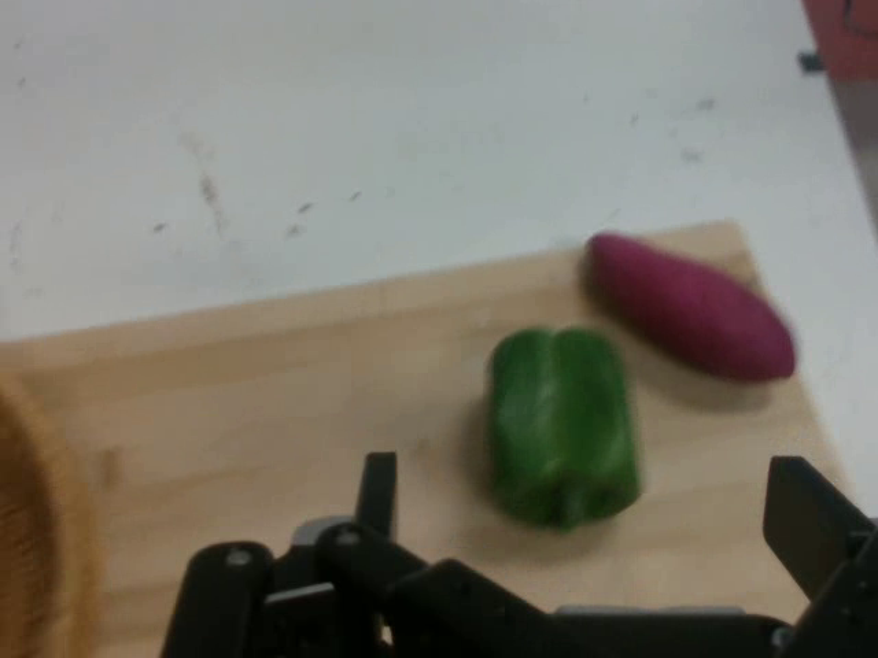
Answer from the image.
### Does the green bell pepper fit in 3 centimeters of space side to side? Return JSON.
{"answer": false}

### Depth reading at the basket? Give it in centimetres. Return JSON.
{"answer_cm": 31.2}

### So how long's the green bell pepper? Give it in centimetres. Return JSON.
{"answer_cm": 8.5}

### The green bell pepper — depth? Give it in centimetres. Return JSON.
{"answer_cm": 34.3}

